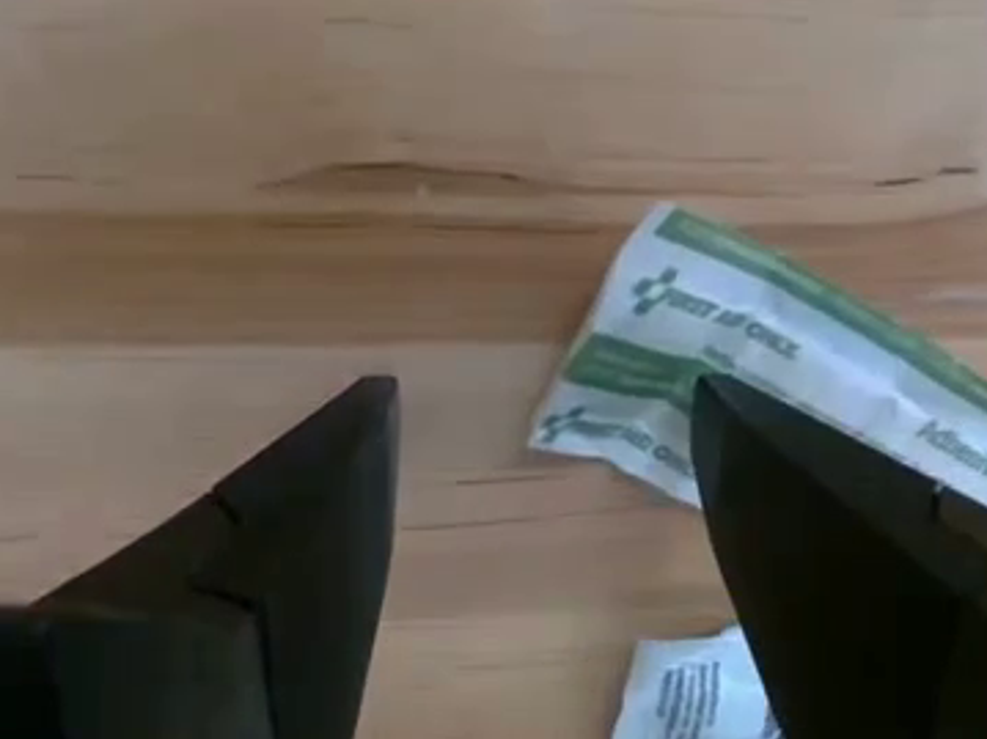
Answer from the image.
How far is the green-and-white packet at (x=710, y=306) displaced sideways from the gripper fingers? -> Right: 0.7 inches
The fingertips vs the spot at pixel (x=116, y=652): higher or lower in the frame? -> Higher
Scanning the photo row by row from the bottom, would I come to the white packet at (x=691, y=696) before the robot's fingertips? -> Yes
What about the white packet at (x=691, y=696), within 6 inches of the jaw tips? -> Yes
